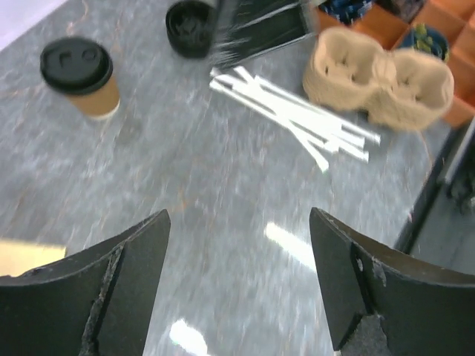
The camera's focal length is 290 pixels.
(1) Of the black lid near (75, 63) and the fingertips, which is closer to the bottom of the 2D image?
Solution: The fingertips are closer to the bottom edge than the black lid near (75, 63).
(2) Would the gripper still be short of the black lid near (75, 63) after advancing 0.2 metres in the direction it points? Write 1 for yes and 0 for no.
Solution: 1
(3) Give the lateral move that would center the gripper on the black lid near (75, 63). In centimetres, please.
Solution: It's 21.1 centimetres to the left.
